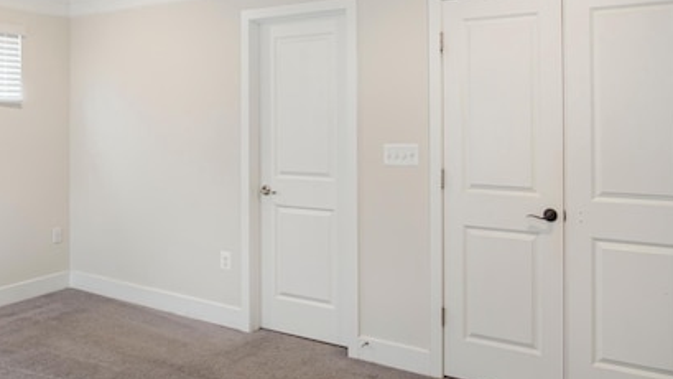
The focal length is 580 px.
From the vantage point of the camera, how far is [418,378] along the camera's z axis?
320 centimetres

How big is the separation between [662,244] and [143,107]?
3416 millimetres

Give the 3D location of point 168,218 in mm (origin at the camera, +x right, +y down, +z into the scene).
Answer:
(-1248, 213, 4195)

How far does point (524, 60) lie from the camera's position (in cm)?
295

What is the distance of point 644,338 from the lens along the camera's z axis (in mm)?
2773

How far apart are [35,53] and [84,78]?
402 mm

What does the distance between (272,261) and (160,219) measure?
38.9 inches

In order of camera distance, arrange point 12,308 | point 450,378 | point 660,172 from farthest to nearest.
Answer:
point 12,308
point 450,378
point 660,172

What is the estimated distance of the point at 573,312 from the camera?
2.91 metres

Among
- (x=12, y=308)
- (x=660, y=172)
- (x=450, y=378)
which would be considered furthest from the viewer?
(x=12, y=308)

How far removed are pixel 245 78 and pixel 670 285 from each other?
8.60 feet

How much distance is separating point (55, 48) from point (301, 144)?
2.37 m

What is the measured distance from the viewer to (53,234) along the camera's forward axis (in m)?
4.61

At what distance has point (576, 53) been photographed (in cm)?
283

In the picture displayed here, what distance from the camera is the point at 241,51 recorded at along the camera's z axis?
3.77 m

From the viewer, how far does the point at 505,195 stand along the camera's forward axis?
304 cm

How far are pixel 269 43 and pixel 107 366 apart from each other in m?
2.23

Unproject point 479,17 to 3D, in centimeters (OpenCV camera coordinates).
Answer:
(74, -89, 304)

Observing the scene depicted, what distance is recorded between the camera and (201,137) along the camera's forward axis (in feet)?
13.1

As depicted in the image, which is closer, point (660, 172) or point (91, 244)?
point (660, 172)

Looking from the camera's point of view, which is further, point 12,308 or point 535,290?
point 12,308

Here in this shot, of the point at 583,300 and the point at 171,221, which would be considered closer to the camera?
the point at 583,300

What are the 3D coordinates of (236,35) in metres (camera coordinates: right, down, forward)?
(-0.67, -1.03, 3.79)
